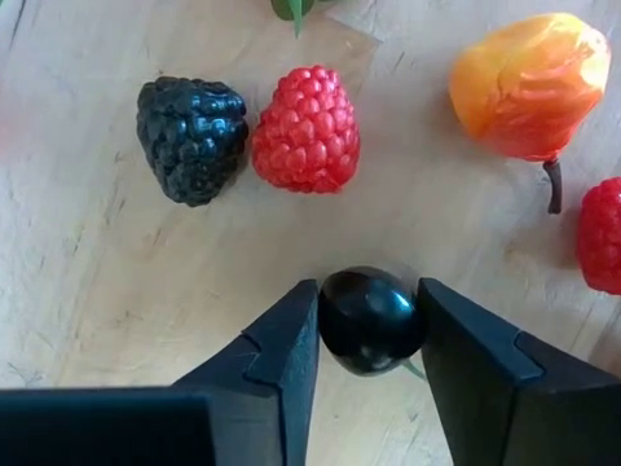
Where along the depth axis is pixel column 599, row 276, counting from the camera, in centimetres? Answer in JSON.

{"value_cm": 9.7}

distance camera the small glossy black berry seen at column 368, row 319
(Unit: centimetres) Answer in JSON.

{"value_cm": 9.2}

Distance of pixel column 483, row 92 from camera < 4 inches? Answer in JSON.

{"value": true}

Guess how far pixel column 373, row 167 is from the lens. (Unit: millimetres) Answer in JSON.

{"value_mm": 104}

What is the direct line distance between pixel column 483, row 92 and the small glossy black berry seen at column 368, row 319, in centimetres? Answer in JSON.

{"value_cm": 5.3}

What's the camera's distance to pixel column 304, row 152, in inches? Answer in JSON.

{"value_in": 3.4}

